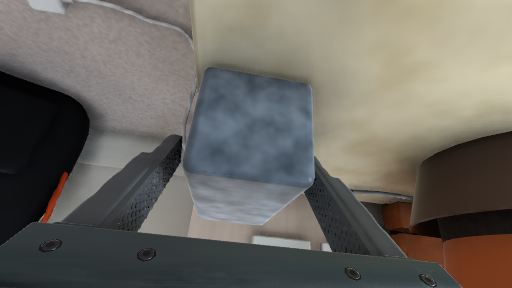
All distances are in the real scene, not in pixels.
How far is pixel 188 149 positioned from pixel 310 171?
2.50 inches

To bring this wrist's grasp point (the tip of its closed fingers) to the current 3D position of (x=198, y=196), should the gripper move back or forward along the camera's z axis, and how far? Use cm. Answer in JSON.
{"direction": "back", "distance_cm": 4.6}

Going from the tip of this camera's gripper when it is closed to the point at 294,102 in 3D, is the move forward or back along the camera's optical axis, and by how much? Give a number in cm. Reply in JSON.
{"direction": "back", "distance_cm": 6.3}

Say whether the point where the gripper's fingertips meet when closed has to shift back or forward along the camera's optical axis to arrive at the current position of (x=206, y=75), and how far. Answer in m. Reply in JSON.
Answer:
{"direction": "back", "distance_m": 0.064}

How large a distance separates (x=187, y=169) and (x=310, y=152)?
0.213 feet

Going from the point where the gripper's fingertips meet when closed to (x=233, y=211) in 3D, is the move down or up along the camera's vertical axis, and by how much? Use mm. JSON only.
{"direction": "down", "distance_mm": 43}

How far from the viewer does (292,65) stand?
5.73 inches

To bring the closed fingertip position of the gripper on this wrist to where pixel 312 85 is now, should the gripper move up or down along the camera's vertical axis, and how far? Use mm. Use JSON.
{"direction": "up", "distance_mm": 50}

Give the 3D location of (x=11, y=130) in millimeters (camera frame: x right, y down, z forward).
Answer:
(-467, -26, 466)

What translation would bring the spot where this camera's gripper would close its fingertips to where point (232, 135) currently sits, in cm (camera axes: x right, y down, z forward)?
(-0.1, -1.6, -7.9)

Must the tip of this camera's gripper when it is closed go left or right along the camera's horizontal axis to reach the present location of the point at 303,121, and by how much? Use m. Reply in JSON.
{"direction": "right", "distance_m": 0.039}

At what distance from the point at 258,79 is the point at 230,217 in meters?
0.13

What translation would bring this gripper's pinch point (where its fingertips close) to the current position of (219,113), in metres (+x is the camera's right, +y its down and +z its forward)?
(-0.008, -0.028, -0.075)

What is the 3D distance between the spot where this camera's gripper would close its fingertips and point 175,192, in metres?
0.55

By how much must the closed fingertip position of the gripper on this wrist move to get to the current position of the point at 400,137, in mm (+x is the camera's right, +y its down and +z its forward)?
(135, -17, 1)

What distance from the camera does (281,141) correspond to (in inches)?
5.18

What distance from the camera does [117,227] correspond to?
9.7 cm

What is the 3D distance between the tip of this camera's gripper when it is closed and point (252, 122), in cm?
7.8

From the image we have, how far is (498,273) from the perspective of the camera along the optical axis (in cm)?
16.9

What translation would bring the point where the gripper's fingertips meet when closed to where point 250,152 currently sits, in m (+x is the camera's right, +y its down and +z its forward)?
(0.009, -0.007, -0.082)
